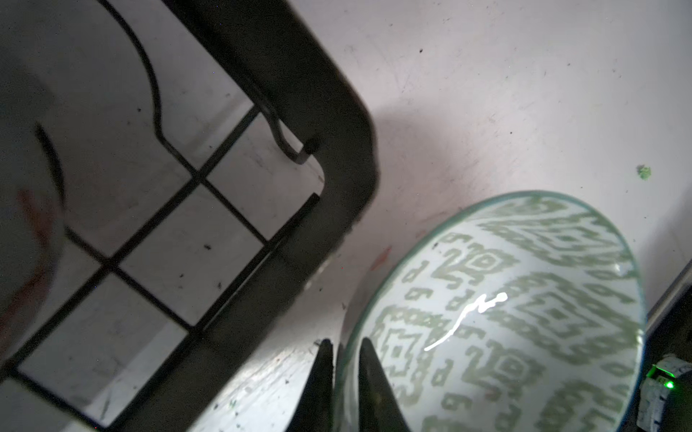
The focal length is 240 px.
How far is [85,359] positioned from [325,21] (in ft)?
0.529

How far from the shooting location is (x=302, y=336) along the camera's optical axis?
117mm

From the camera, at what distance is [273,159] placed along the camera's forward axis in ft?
0.345

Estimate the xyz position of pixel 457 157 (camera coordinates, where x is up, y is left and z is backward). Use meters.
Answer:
(0.027, -0.062, -0.135)

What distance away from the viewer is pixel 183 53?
9.2 cm

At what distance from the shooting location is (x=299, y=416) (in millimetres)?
61

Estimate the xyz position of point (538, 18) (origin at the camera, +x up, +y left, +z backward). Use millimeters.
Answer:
(109, -117, -147)

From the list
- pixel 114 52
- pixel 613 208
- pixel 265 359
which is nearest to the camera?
pixel 114 52

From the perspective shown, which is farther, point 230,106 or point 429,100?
point 429,100

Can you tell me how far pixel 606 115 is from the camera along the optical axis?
0.169 m

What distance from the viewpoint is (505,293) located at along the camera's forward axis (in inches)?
4.96

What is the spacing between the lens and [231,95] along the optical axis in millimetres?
99

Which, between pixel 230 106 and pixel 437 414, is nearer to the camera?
pixel 230 106

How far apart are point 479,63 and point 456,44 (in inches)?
0.69

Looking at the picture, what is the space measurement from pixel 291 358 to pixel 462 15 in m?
0.188

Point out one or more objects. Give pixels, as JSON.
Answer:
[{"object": "black wire dish rack", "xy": [348, 131]}]

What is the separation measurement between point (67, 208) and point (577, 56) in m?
0.277

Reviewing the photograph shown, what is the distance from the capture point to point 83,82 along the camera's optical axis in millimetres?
85
